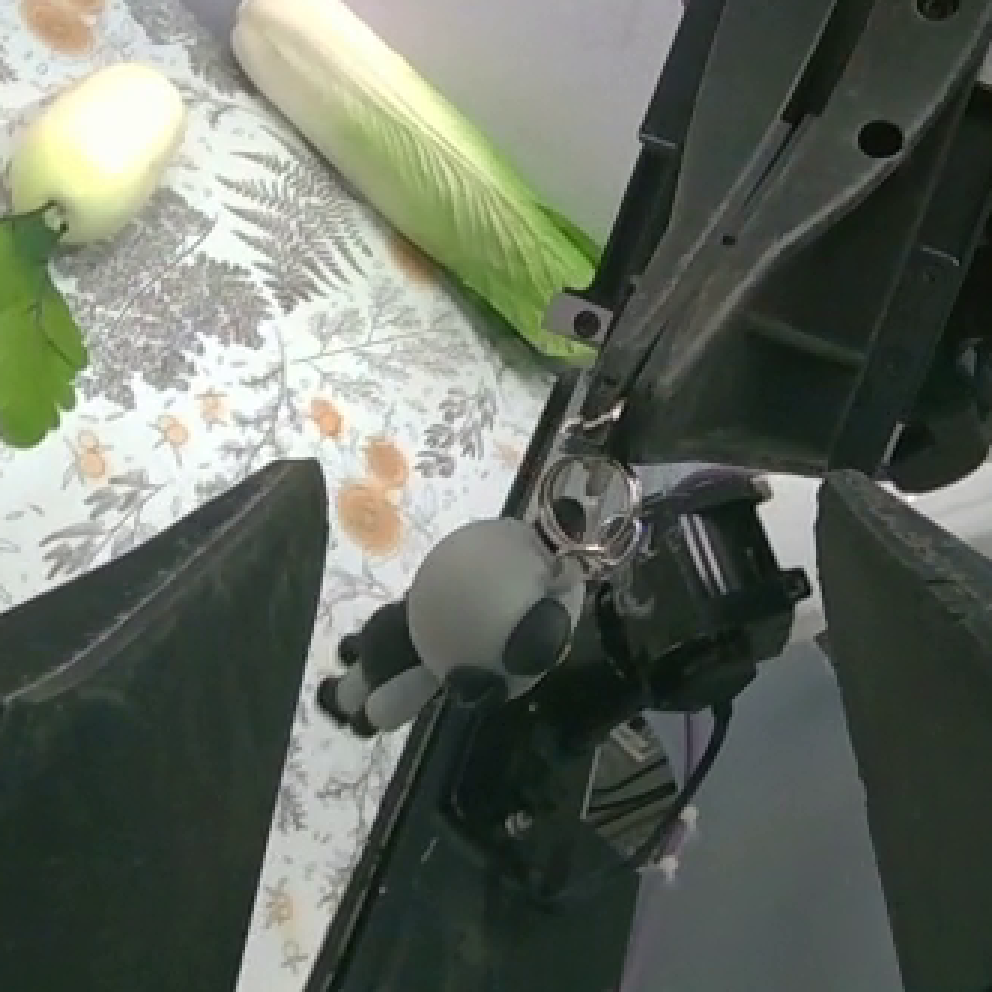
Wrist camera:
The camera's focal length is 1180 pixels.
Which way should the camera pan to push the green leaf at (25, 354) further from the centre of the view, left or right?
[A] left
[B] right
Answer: [B] right
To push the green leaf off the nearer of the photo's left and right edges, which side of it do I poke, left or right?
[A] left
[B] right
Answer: [B] right
